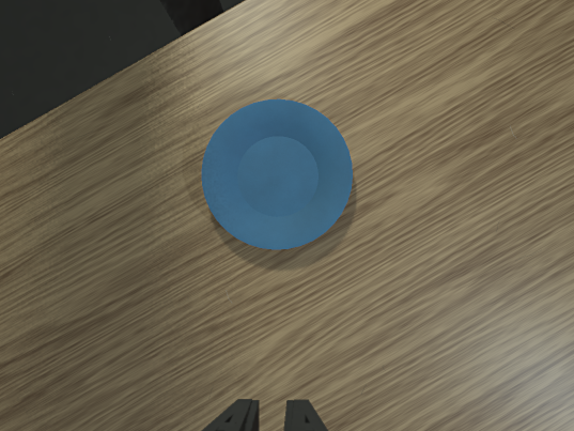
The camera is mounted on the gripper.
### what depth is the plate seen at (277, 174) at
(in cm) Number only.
33.9

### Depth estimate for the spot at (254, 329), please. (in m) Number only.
0.335

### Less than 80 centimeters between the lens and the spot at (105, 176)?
yes

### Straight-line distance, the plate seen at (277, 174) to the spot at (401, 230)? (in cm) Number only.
13.2

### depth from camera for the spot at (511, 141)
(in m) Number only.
0.335

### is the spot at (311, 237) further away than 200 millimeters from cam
yes

